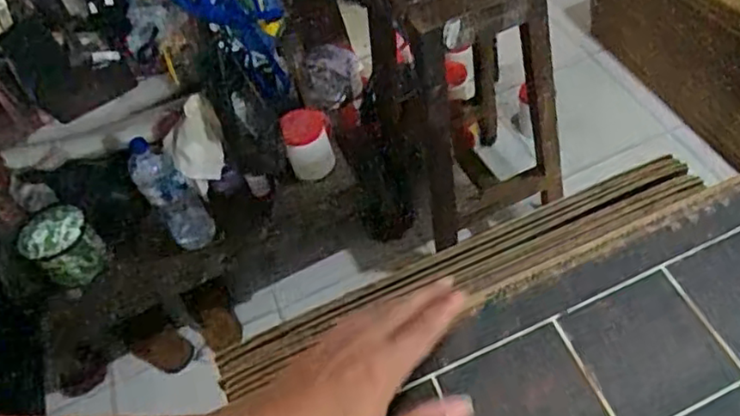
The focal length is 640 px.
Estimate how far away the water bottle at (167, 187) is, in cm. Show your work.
Edges: (132, 139), (207, 245)
Actual span ≈ 28.0 cm
Span in the image = √((207 - 132)² + (245 - 139)²) = 130 px
Distance from the camera = focal length · actual span / span in the image = 640 · 28.0 / 130 = 137.8 cm
